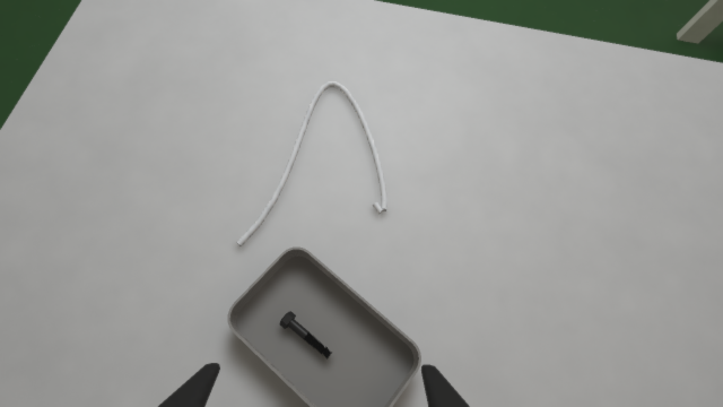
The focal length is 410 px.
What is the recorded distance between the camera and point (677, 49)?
1.663 m

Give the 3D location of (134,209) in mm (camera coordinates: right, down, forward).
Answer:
(-215, 6, 388)

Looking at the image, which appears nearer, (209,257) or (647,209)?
(209,257)

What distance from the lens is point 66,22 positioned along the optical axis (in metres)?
1.525

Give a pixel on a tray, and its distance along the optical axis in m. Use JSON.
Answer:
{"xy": [334, 322], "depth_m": 0.356}

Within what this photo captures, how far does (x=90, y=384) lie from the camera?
0.329 meters

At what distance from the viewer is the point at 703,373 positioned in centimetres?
36.1

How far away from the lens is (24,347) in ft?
1.103

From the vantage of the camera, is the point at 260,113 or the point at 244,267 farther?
the point at 260,113

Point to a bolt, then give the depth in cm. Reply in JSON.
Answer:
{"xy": [304, 334], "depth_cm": 34.1}

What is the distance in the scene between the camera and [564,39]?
0.509 m

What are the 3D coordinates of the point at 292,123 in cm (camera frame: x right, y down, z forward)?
(-7.4, -8.5, 43.7)

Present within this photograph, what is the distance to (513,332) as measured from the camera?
365 mm

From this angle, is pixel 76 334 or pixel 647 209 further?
pixel 647 209

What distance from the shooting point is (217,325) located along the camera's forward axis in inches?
13.88

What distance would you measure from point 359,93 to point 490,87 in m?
0.153

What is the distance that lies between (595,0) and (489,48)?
1655 millimetres

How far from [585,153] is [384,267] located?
25.8 cm

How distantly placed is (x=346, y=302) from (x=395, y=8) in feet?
1.209
